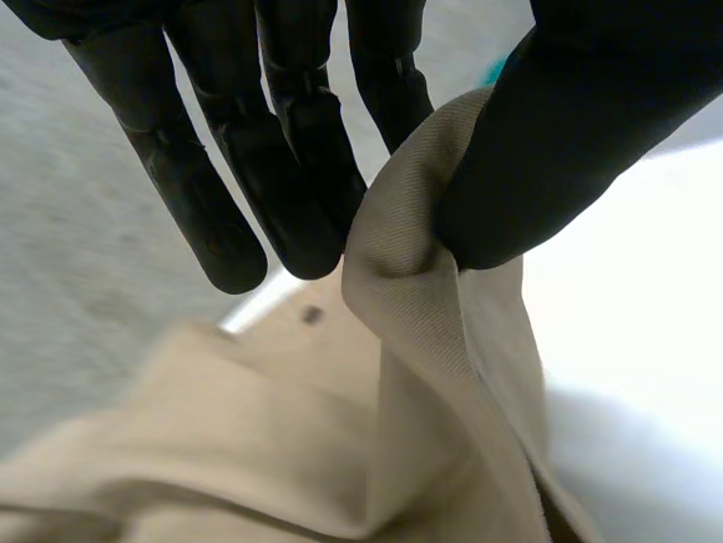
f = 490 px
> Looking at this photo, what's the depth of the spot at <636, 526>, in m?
0.137 meters
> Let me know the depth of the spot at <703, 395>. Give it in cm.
16.2 centimeters
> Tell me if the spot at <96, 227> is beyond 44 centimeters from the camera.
yes
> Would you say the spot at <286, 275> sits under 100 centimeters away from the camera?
yes
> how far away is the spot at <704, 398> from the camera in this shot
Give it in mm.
161 millimeters
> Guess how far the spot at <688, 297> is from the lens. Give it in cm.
20.0 centimeters
